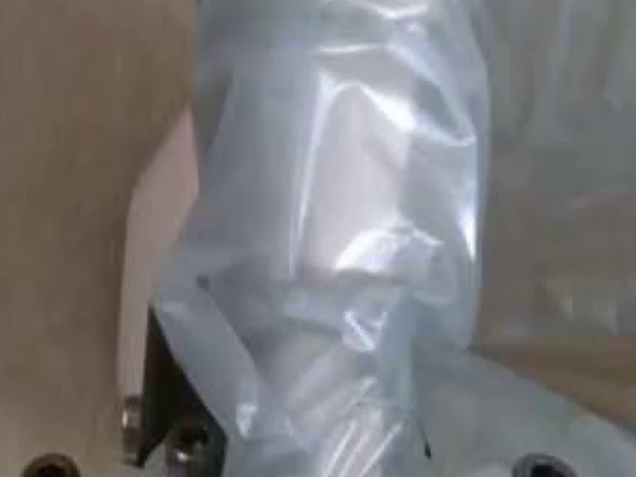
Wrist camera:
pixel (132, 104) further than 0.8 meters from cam nope
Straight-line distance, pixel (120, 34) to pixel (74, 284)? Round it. around 0.09 meters
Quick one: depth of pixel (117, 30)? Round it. around 0.34 meters
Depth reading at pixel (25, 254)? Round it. around 0.31 meters
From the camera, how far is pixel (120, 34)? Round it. around 0.34 meters
